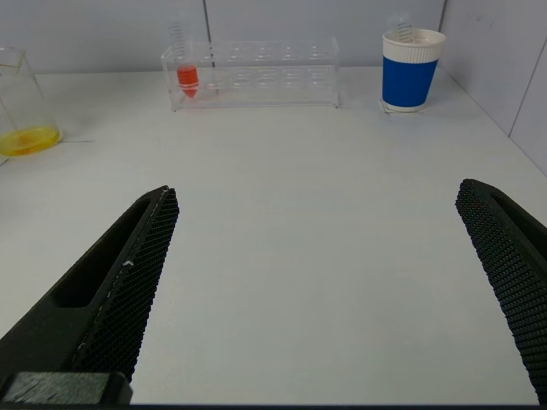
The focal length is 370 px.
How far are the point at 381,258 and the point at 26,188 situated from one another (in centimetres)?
36.6

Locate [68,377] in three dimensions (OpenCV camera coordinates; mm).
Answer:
(-35, 29, 63)

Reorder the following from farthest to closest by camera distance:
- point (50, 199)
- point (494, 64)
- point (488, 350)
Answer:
1. point (494, 64)
2. point (50, 199)
3. point (488, 350)

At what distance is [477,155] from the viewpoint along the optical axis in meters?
0.407

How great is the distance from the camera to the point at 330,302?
261 mm

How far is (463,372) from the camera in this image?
8.47 inches

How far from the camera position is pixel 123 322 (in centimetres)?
8.5

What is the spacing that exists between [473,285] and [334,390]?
13.4cm

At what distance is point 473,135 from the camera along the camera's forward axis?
442 millimetres

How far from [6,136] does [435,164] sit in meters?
0.491

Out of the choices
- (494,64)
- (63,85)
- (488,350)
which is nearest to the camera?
(488,350)

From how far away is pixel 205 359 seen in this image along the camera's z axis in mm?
233

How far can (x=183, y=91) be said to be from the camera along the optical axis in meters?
0.540

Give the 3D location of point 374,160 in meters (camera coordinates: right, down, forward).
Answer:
(0.112, -0.049, 0.408)

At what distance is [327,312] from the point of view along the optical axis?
0.255m

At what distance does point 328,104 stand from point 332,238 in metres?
0.277

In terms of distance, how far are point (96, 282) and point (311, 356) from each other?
0.170 metres

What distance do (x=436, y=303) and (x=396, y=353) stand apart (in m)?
0.053

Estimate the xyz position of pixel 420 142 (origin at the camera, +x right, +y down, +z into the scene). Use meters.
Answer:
(0.175, -0.075, 0.435)

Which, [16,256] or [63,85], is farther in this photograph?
[63,85]

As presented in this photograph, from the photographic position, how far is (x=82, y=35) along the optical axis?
0.660 meters

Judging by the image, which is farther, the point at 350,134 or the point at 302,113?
the point at 302,113

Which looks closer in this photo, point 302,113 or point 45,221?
point 45,221
